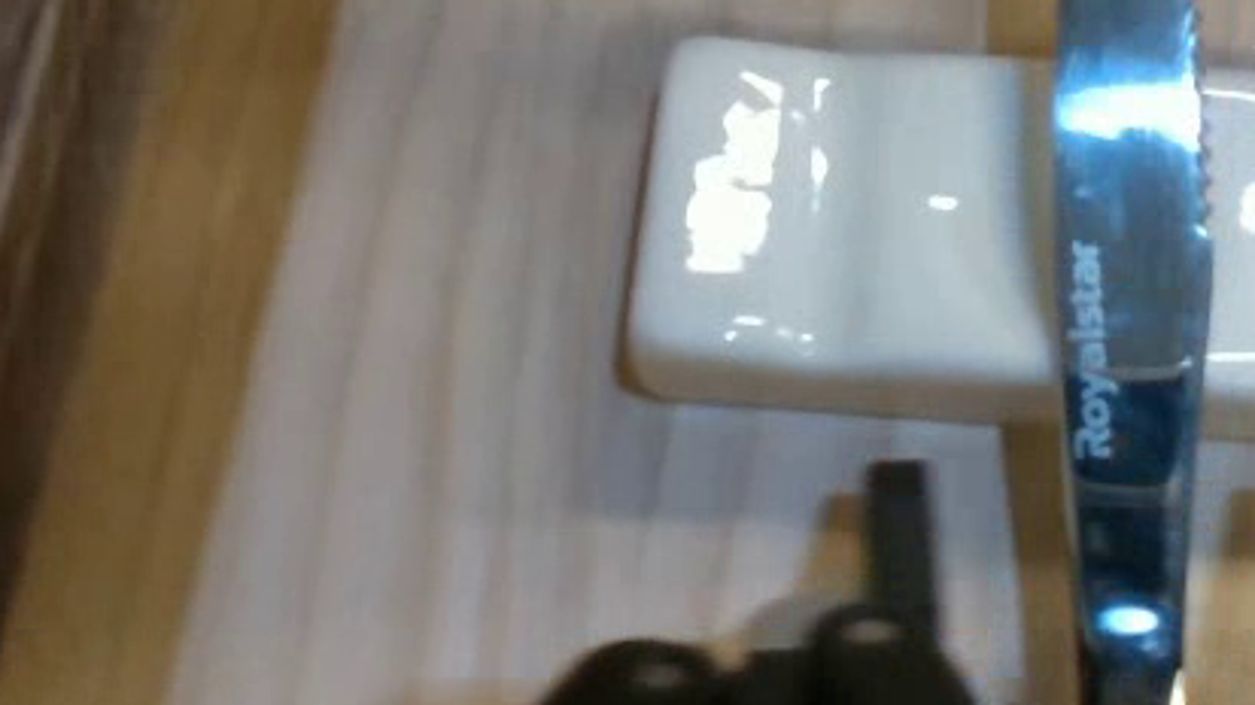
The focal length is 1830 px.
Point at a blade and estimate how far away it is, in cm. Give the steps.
Pixel: (1134, 247)
Edges: (1059, 244), (1208, 237)
Size in pixels = sqrt((1208 - 1059)^2 + (244 - 237)^2) = 149 px
True size: about 1.6 cm
Distance from the camera = focal length * true size / size in pixels = 1830 * 1.6 / 149 = 19.7 cm
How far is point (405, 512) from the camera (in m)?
0.23
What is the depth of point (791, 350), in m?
0.21
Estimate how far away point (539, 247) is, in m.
0.24
